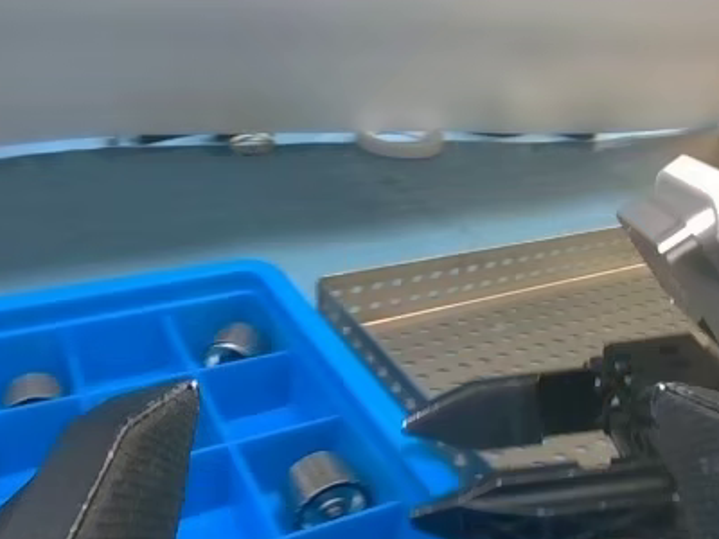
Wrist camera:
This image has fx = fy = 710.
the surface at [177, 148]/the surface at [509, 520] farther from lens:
The surface at [177, 148].
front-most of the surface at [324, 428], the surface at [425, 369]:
The surface at [324, 428].
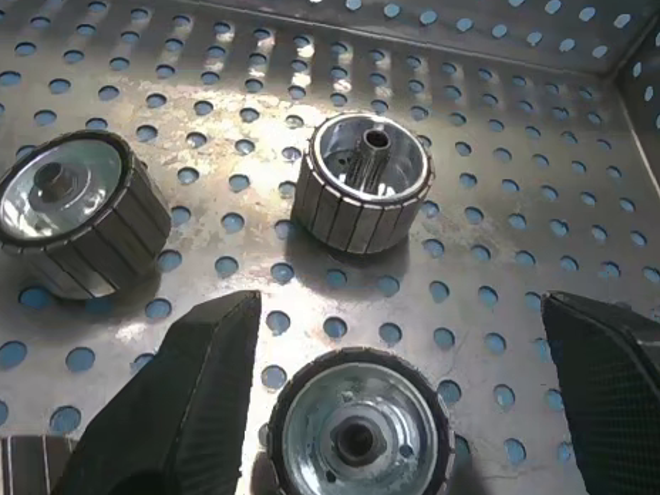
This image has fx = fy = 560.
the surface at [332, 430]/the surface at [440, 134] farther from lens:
The surface at [440, 134].
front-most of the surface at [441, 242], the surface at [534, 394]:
The surface at [534, 394].
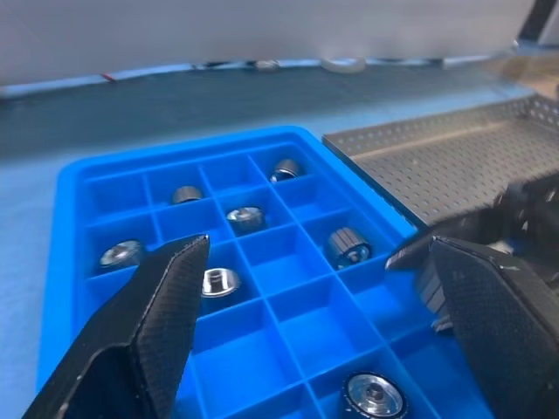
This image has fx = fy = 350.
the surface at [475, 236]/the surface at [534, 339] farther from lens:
The surface at [475, 236].
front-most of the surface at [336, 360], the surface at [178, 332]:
The surface at [178, 332].
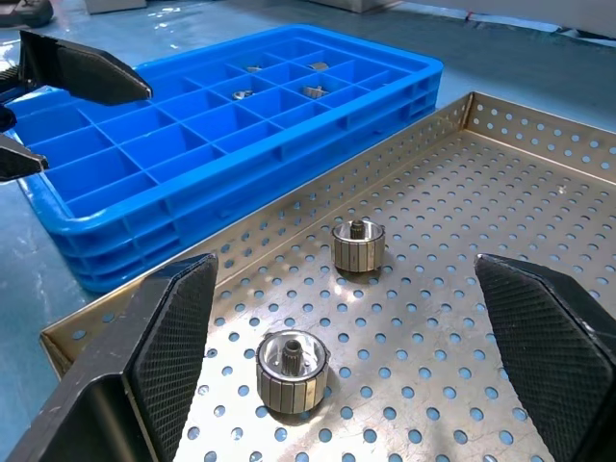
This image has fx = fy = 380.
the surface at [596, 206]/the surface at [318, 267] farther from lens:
The surface at [596, 206].
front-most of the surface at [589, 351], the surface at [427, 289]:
The surface at [589, 351].
